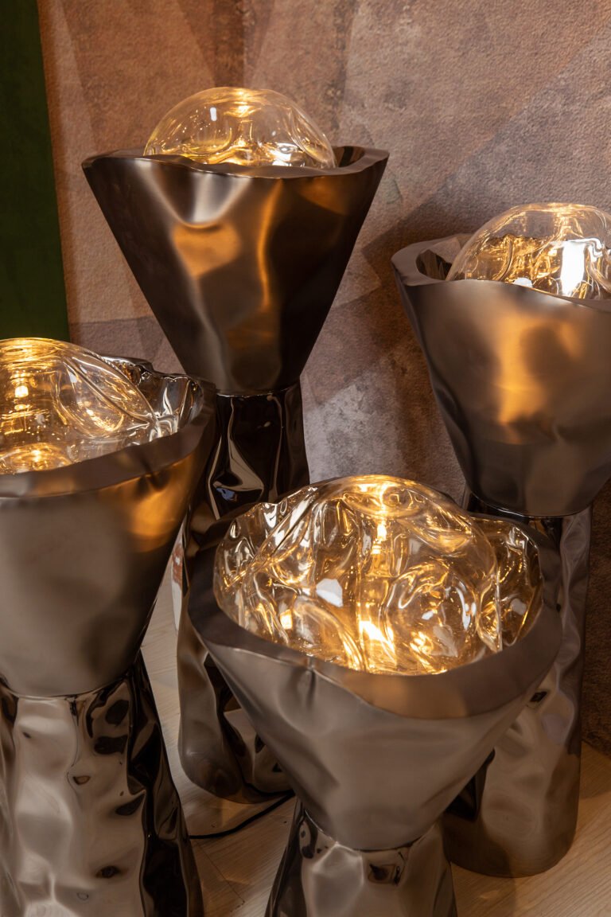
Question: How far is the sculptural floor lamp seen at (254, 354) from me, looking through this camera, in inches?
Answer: 50.9 inches

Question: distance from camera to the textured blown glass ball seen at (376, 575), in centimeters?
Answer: 105.3 centimeters

